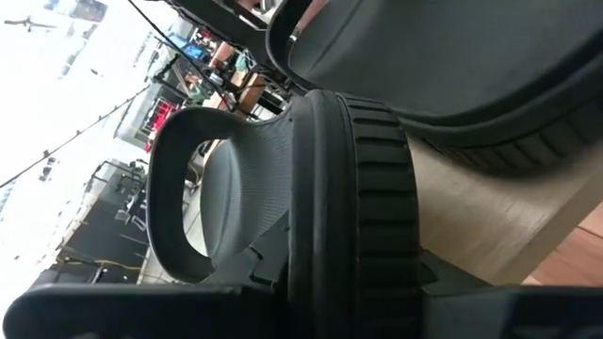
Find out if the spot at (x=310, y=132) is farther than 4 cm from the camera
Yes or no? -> Yes
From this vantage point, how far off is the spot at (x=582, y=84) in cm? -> ~7.0 cm
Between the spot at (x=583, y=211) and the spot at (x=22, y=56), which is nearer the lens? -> The spot at (x=583, y=211)
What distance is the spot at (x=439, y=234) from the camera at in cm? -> ~10.3 cm
